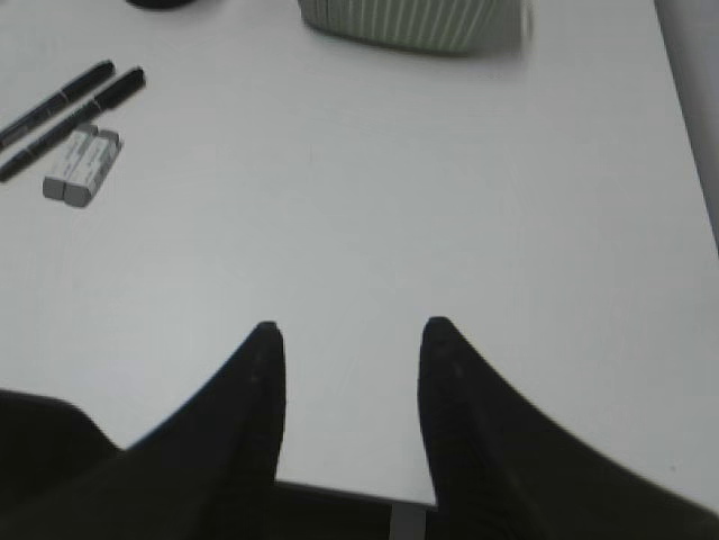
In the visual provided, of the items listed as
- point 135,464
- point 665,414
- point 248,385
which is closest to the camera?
point 135,464

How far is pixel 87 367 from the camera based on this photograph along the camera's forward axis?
31.6 centimetres

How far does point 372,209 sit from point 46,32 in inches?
12.15

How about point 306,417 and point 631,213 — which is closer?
point 306,417

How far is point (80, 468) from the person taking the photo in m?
0.288

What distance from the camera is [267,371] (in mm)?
95

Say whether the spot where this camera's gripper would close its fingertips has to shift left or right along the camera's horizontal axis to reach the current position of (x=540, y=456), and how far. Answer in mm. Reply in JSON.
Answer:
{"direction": "right", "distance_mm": 24}

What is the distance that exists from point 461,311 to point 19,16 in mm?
429

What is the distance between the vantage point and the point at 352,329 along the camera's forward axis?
13.48 inches

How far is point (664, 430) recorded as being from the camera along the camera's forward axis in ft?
1.079

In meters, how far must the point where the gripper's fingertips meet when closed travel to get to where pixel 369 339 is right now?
0.221

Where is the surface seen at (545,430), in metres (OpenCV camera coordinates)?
(0.026, 0.026, 0.078)

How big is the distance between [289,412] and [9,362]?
6.31 inches

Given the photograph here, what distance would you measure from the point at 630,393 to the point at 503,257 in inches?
4.46

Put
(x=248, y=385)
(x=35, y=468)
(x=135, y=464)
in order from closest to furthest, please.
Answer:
(x=135, y=464)
(x=248, y=385)
(x=35, y=468)

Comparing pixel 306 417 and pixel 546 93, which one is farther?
pixel 546 93

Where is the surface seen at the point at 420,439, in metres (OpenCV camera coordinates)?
(0.033, 0.107, 0.313)

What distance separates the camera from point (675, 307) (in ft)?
1.223

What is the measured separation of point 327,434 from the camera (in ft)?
1.013

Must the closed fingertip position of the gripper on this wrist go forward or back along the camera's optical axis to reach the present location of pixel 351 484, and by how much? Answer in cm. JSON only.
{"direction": "forward", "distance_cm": 17.6}

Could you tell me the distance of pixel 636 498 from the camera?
0.062 meters

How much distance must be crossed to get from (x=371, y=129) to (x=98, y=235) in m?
0.210

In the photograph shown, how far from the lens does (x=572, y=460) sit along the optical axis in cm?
7.1

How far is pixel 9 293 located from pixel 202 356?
12.4cm

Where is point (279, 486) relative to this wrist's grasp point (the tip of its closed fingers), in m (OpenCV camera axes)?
(-0.043, 0.100, 0.173)

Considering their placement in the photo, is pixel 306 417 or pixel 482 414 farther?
pixel 306 417

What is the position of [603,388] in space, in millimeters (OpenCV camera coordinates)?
(147, 85, 338)
